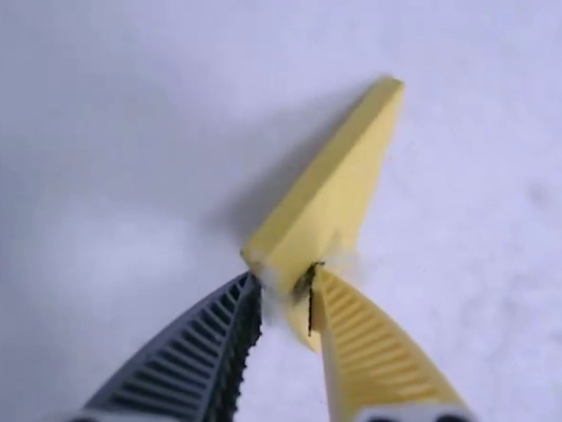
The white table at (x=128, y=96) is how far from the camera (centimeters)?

Estimated at 12.1 centimeters.

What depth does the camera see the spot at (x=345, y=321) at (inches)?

It's roughly 4.2 inches from the lens.

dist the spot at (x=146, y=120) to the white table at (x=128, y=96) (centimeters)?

My estimate is 0.8 centimeters.

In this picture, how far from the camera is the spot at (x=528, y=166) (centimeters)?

About 12.7 centimeters.

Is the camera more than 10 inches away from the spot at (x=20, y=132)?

No

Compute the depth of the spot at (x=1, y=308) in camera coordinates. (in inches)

5.8 inches from the camera.

